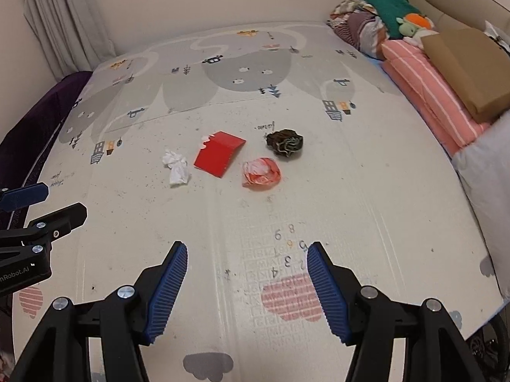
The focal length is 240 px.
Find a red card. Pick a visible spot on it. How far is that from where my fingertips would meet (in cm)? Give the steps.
Where the fingertips would meet: pixel (248, 251), depth ≈ 12.9 cm
Red card: pixel (213, 157), depth ≈ 62.4 cm
Ahead = object depth - fingertip depth = 62.4 - 12.9 = 49.5 cm
Right of the fingertips ≈ -8.8 cm
Down from the fingertips ≈ -11.5 cm
Total distance = sqrt(ahead^2 + right^2 + down^2) = sqrt(49.5^2 + (-8.8)^2 + (-11.5)^2) = 51.6 cm
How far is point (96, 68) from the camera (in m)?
1.216
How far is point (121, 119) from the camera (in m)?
0.802
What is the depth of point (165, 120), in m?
0.760
